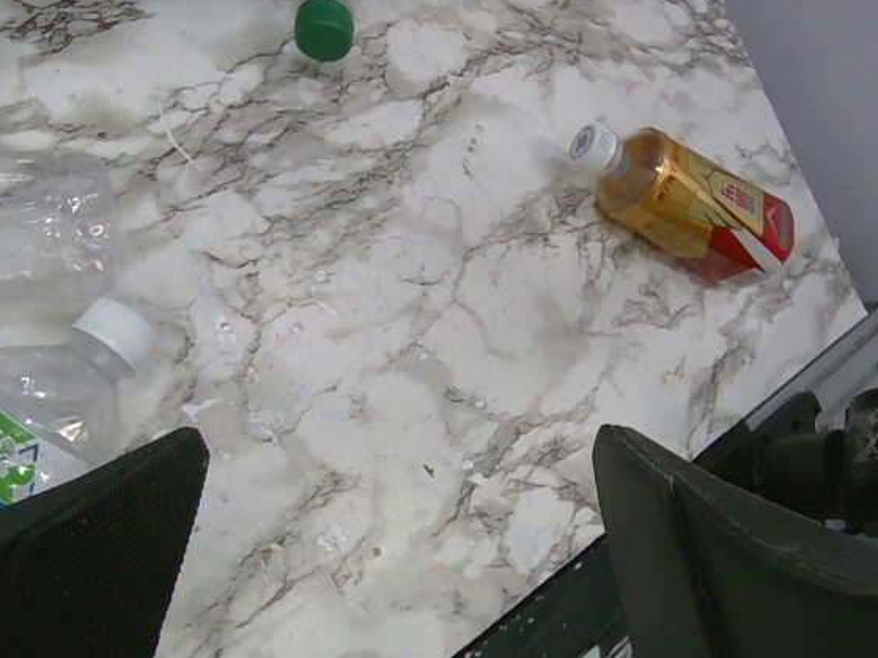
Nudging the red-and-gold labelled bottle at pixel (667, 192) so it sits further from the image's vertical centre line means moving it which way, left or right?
right
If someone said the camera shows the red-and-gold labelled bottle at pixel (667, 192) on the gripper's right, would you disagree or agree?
agree
